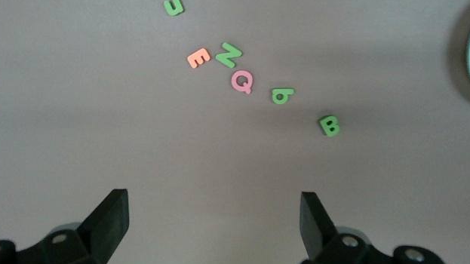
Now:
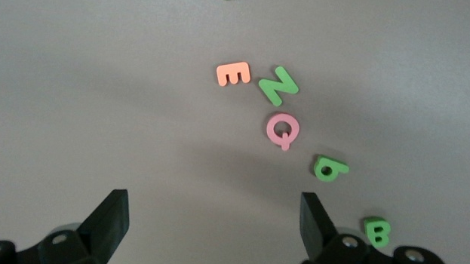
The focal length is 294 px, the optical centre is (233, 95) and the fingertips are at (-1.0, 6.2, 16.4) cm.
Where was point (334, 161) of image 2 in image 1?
[283, 88]
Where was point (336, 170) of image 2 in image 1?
[286, 94]
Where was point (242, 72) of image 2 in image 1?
[203, 54]
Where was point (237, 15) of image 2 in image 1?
[187, 21]
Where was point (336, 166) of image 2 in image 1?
[285, 91]
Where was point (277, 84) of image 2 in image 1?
[227, 54]
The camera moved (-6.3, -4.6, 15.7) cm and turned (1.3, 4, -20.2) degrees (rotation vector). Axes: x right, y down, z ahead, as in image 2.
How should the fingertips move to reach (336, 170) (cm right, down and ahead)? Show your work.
In image 1: (286, 94)
Lens distortion: small
With the camera's turn undone = (286, 94) rotated by (-1.3, -4, 20.2) degrees = (261, 115)
Disparity in x = 261 - 336 = -75 px
Pixels from centre = 261 - 233 = 28 px
Depth = (focal length * move right - pixels from centre * move ahead) / disparity = (294 * (-6.3) - 28 * 15.7) / (-75) = (-1852.2 - 439.6) / (-75) = -2291.8 / (-75) = 30.6 cm
Right of the camera ≈ 10.8 cm
Down from the camera ≈ 7.9 cm
Offset = (right, down, depth) - fingertips = (10.8, 7.9, 30.6) - (-1.0, 6.2, 16.4) = (11.8, 1.7, 14.2) cm
Between the fingers? no
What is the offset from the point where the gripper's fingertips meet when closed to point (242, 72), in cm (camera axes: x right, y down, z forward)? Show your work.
In image 1: (203, 54)
Lens distortion: small
With the camera's turn undone = (203, 54) rotated by (-1.3, -4, 20.2) degrees = (198, 49)
Disparity in x = 198 - 242 = -44 px
Pixels from centre = 198 - 233 = -35 px
Depth = (focal length * move right - pixels from centre * move ahead) / disparity = (294 * (-6.3) - (-35) * 15.7) / (-44) = (-1852.2 - (-549.5)) / (-44) = -1302.7 / (-44) = 29.6 cm
Right of the camera = (x - centre x) * depth / focal length = (242 - 233) * 29.6 / 294 = 0.9 cm
Down from the camera = (y - centre y) * depth / focal length = (72 - 95) * 29.6 / 294 = -2.3 cm
Offset = (right, down, depth) - fingertips = (0.9, -2.3, 29.6) - (-1.0, 6.2, 16.4) = (1.9, -8.5, 13.2) cm
Between the fingers? no
